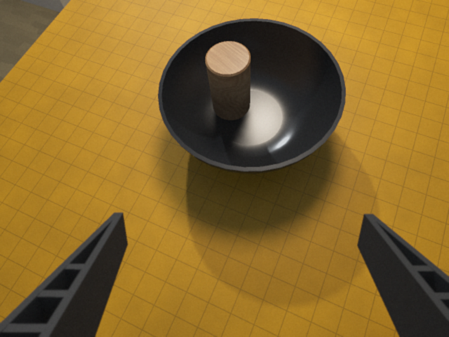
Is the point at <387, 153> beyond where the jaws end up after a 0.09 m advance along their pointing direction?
yes
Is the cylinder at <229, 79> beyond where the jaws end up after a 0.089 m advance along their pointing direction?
yes
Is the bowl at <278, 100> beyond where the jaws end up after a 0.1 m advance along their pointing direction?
yes
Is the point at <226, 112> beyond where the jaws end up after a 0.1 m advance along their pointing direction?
yes
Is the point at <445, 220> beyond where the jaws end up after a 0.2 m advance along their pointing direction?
no
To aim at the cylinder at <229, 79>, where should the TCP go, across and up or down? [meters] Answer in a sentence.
The planar move that aligns the end effector with the cylinder at <229, 79> is 0.003 m to the left and 0.020 m up.
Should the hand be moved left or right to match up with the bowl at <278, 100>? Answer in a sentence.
Relative to my fingers, the bowl at <278, 100> is on my right.
